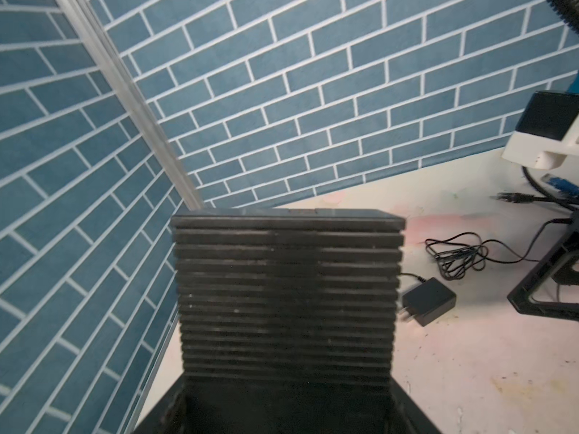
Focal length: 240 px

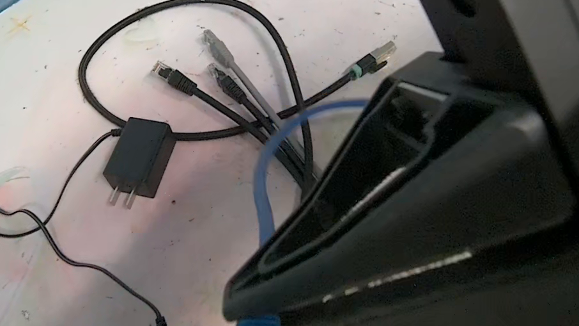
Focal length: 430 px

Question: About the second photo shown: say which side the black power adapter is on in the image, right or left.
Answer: Left.

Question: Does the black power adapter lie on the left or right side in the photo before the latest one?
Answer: Right.

